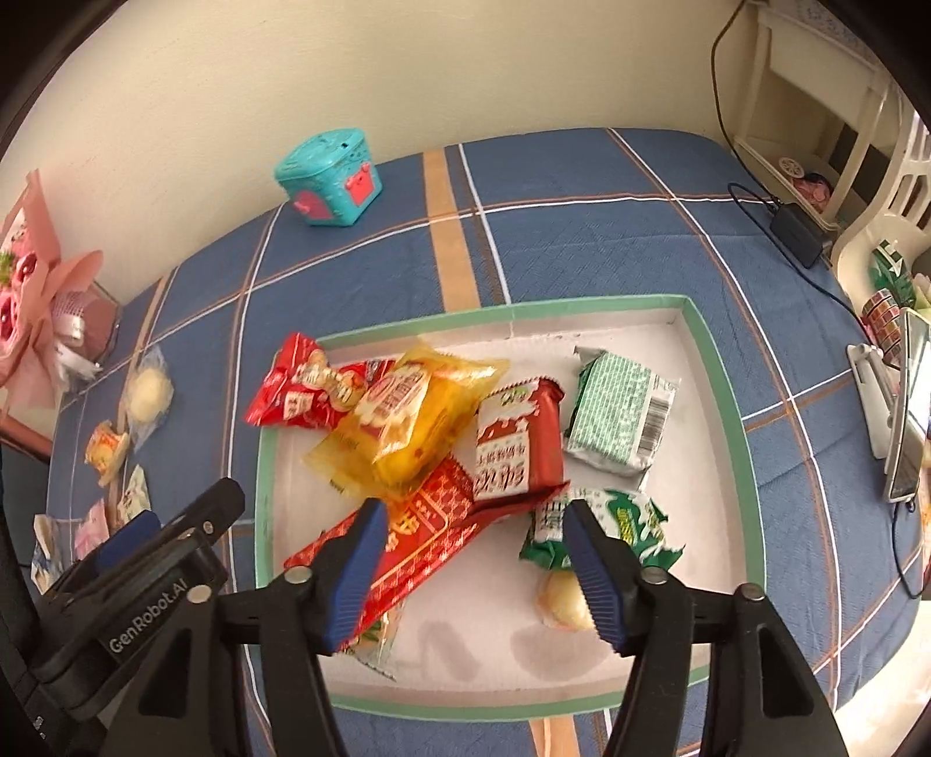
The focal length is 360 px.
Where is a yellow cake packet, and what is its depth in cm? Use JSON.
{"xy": [383, 450], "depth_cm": 16.2}
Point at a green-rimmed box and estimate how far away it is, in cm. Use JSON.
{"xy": [444, 619], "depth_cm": 17.9}
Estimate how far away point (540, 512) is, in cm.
16.3
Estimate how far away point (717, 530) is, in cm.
17.1
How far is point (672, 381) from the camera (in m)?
0.209
